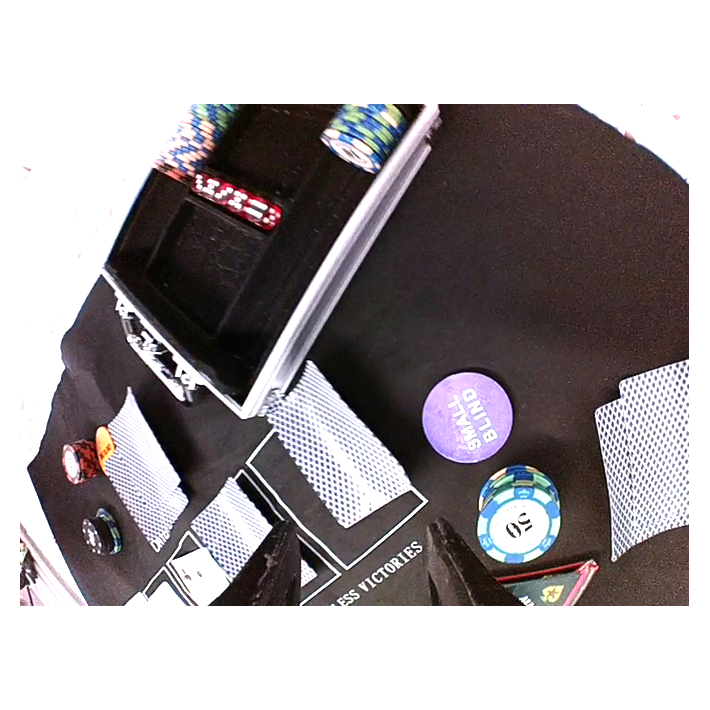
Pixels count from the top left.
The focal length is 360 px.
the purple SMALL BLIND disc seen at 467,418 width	4.7 cm
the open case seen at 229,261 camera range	22.6 cm
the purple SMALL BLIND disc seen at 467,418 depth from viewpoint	17.3 cm
